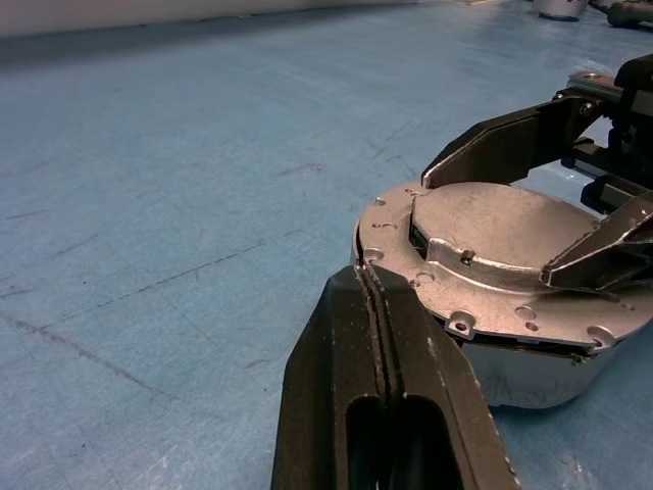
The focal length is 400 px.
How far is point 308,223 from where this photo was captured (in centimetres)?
20.7

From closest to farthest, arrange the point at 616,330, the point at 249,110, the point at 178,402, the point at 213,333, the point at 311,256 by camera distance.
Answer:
the point at 616,330
the point at 178,402
the point at 213,333
the point at 311,256
the point at 249,110

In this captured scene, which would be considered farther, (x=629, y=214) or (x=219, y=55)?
(x=219, y=55)

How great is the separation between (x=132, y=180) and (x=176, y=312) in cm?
11.2

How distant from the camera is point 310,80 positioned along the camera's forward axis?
0.395 meters

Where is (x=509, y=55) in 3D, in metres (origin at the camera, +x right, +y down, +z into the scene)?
(0.245, -0.261, 0.534)

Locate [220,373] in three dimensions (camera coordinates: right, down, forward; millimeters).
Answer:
(-36, 42, 137)

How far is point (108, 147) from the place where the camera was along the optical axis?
0.857 feet

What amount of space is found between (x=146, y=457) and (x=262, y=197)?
0.141 m

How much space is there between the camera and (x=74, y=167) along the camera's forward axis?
0.239 m

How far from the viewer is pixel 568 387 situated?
0.115 metres

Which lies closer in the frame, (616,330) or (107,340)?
(616,330)

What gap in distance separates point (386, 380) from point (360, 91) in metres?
0.357

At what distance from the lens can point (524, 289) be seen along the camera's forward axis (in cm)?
11.4

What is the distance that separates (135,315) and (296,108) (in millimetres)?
234

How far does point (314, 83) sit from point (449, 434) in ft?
1.254

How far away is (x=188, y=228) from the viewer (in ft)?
0.647

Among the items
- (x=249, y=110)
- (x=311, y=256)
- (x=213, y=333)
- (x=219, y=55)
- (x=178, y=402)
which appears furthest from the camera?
(x=219, y=55)

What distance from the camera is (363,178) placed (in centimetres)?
24.8

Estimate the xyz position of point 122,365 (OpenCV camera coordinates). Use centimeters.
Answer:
(-7.0, 4.0, 13.6)

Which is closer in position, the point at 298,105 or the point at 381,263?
the point at 381,263

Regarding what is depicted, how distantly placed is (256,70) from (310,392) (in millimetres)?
408

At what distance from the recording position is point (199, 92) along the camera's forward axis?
352 mm
